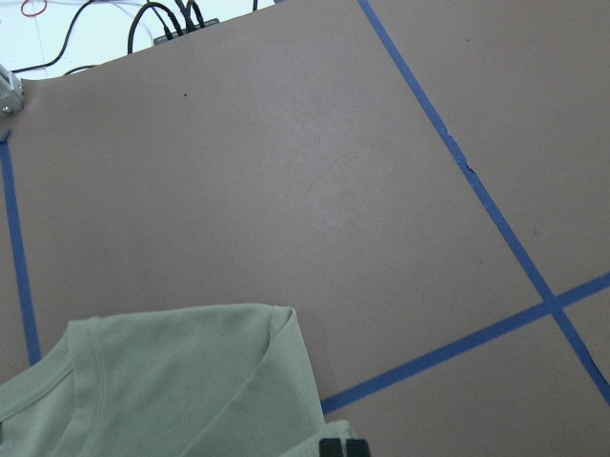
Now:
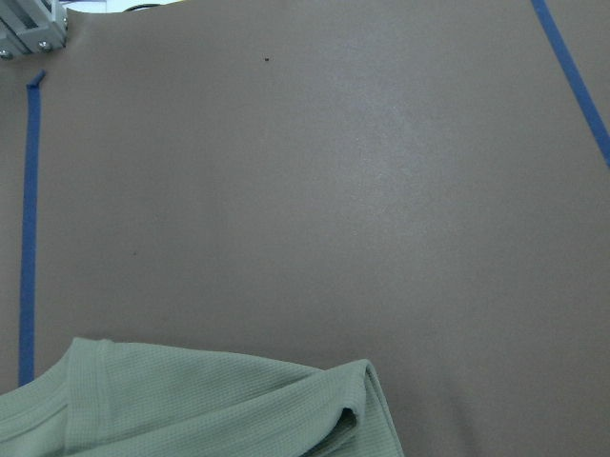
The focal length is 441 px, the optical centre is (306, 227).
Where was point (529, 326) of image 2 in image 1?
[398, 247]
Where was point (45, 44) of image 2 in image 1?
[7, 108]
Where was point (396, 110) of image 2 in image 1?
[287, 117]
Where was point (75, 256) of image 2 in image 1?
[59, 263]
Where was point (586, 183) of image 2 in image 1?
[425, 145]
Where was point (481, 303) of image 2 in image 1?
[364, 239]
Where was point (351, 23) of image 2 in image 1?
[245, 59]
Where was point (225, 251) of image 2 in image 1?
[175, 238]
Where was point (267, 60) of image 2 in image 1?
[185, 95]
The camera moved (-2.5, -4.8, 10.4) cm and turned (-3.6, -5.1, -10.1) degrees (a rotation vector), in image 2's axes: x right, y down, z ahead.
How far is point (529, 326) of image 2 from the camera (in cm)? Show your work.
Same point in image 1: (398, 247)
Lens distortion: small
Without the rotation = (398, 247) rotated by (3.6, 5.1, 10.1) degrees = (437, 239)
Parallax in x = 437 - 529 = -92 px
Pixels from centre = 437 - 306 = 131 px
Depth = (focal length * move right - pixels from centre * move ahead) / parallax = (441 * (-2.5) - 131 * 10.4) / (-92) = (-1102.5 - 1362.4) / (-92) = -2464.9 / (-92) = 26.8 cm
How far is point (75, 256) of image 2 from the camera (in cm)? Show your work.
Same point in image 1: (59, 263)
Lens distortion: small
Without the rotation = (59, 263) rotated by (3.6, 5.1, 10.1) degrees = (108, 196)
Parallax in y = 196 - 256 = -60 px
Pixels from centre = 196 - 227 = -31 px
Depth = (focal length * move down - pixels from centre * move ahead) / parallax = (441 * (-4.8) - (-31) * 10.4) / (-60) = (-2116.8 - (-322.4)) / (-60) = -1794.4 / (-60) = 29.9 cm
